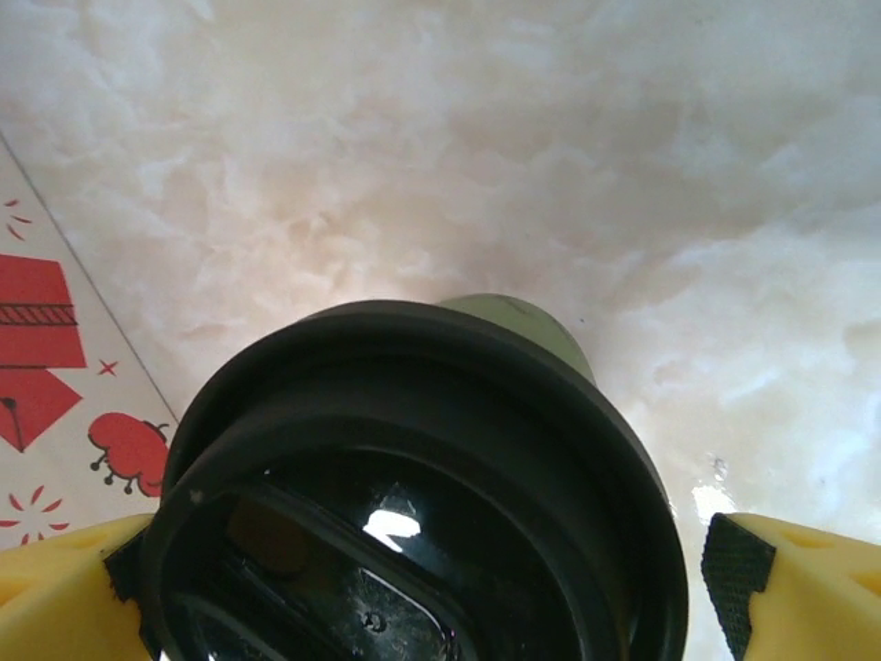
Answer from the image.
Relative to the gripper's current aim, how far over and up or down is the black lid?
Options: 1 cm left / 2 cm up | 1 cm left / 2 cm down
1 cm left / 2 cm up
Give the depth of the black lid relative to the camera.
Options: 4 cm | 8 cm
8 cm
